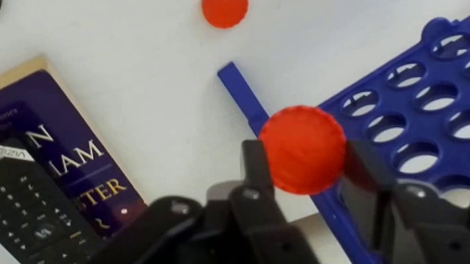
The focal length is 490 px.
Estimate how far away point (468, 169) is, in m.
0.240
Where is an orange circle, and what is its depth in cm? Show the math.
Location: (302, 149)
Edge pixels: (293, 106), (319, 192)
Size in pixels = √((319 - 293)² + (192 - 106)²) = 90 px
True size ≈ 3.1 cm
Distance from the camera = focal length · true size / size in pixels = 490 · 3.1 / 90 = 16.9 cm
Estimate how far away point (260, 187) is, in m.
0.131
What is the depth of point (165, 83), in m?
0.347
